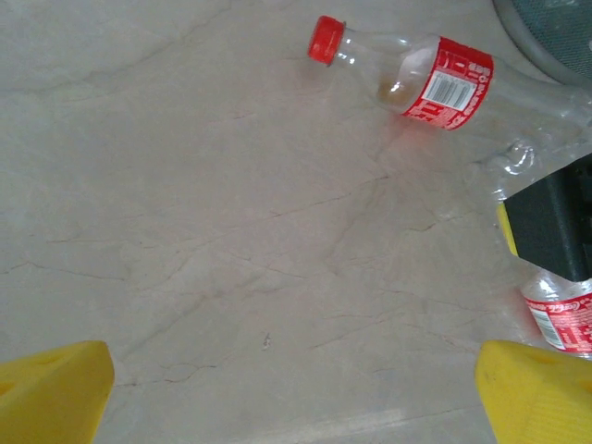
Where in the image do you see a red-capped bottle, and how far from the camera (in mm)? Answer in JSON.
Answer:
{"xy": [417, 74], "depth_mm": 257}

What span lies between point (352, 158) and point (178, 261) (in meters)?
0.154

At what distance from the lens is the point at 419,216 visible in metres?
0.296

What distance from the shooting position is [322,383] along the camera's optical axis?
10.14 inches

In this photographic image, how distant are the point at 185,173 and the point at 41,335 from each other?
137 millimetres

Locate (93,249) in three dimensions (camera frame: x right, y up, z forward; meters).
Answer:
(-0.130, -0.017, 0.239)

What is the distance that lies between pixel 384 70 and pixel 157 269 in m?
0.217

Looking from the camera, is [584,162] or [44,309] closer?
[584,162]

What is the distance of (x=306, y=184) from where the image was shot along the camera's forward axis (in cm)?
27.9

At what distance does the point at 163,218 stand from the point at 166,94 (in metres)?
0.092

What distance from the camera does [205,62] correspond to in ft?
0.908

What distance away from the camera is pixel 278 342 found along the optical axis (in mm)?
256

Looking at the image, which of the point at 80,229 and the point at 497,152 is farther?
the point at 497,152

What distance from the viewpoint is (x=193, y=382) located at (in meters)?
0.239

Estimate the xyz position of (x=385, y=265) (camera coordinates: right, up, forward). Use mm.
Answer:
(74, -33, 283)

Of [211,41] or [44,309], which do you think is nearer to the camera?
[44,309]

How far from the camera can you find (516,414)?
0.256ft

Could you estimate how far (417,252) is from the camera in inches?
11.44
